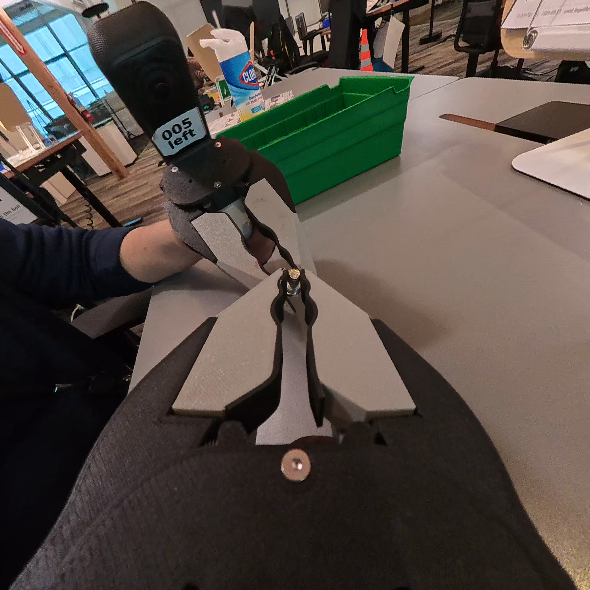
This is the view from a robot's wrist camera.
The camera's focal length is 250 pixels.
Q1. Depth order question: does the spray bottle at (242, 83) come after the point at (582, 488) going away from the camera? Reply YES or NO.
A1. YES

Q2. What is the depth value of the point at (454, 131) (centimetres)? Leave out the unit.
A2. 42.5

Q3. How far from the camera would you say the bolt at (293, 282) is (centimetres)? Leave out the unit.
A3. 13.6

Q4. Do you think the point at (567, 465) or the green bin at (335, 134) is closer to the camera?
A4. point at (567, 465)

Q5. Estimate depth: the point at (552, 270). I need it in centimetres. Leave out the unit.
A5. 21.0

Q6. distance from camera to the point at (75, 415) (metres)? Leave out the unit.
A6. 0.279

